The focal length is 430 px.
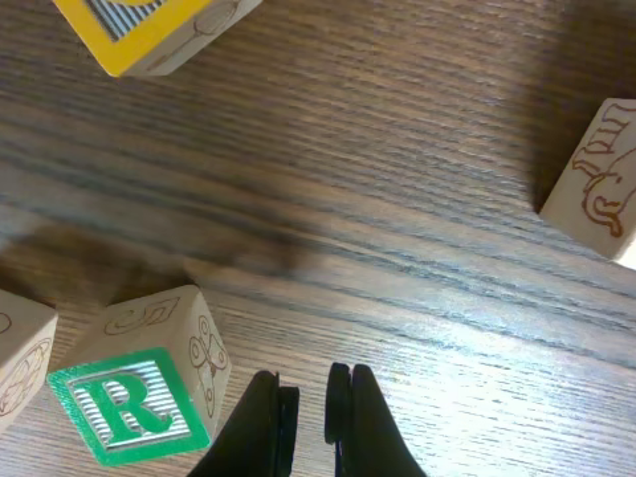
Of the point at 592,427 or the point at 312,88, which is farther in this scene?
the point at 592,427

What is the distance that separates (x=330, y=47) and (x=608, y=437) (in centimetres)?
14.7

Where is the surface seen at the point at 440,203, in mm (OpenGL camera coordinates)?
(31, 9, -114)

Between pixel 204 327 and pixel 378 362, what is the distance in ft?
0.173

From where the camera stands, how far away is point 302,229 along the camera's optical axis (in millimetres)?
115

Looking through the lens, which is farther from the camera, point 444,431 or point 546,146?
point 444,431

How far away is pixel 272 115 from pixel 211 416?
0.246ft

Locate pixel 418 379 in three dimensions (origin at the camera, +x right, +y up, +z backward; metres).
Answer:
(0.030, -0.043, -0.133)

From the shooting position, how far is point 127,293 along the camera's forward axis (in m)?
0.119

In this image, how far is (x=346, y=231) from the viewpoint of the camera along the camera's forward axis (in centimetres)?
11.6

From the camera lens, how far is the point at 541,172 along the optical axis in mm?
112

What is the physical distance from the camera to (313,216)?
11.4 centimetres

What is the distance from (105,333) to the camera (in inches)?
4.09

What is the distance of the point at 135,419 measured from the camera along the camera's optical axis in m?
0.097

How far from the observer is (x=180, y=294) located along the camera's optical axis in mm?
115

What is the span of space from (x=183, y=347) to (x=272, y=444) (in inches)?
1.69

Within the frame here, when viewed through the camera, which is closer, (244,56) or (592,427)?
(244,56)

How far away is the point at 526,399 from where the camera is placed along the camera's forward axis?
137mm

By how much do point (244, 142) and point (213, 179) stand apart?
0.041 ft

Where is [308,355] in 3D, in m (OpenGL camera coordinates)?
(-0.003, -0.035, -0.129)

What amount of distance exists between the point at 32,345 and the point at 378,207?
9.9cm
